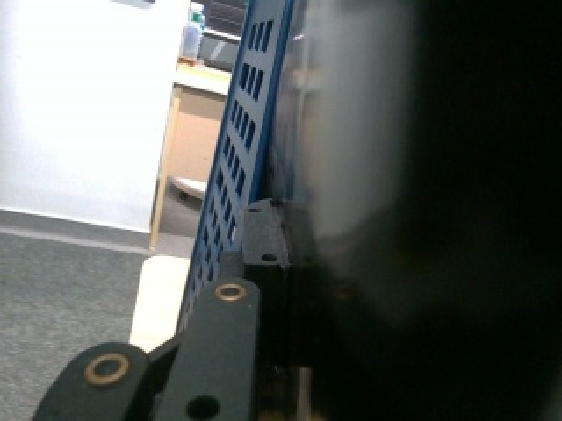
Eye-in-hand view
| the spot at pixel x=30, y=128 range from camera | 1.3 metres |
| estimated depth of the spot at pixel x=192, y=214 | 1.9 metres |
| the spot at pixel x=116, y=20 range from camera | 1.2 metres |
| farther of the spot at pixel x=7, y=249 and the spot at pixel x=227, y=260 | The spot at pixel x=7, y=249 |
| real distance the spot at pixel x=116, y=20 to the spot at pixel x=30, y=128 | 0.5 metres |
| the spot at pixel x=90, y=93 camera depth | 1.3 metres |
